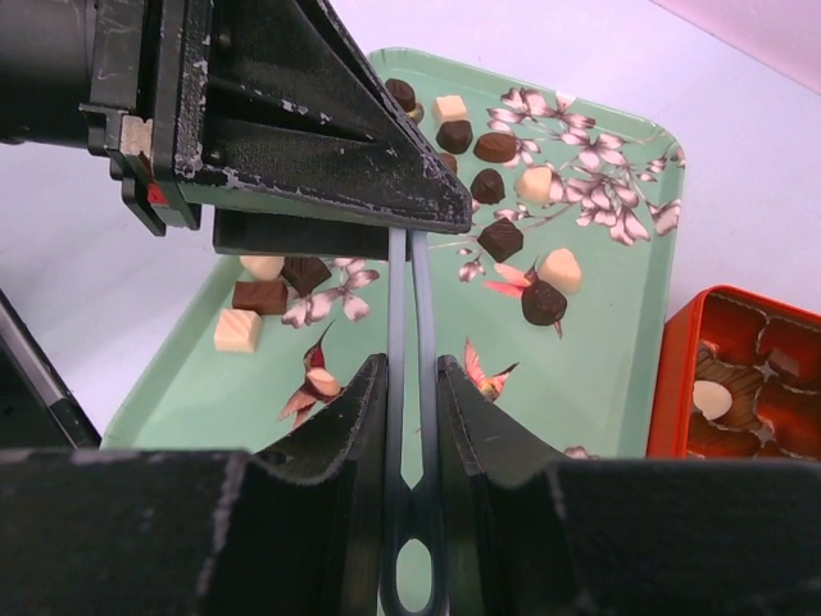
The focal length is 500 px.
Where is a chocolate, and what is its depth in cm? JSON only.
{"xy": [503, 240], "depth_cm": 37.5}
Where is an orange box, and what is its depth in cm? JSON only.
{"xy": [757, 340], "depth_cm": 32.4}
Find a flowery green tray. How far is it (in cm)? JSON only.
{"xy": [577, 388], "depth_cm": 33.9}
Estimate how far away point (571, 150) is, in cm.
44.6
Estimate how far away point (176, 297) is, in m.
0.356
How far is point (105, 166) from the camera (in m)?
0.408
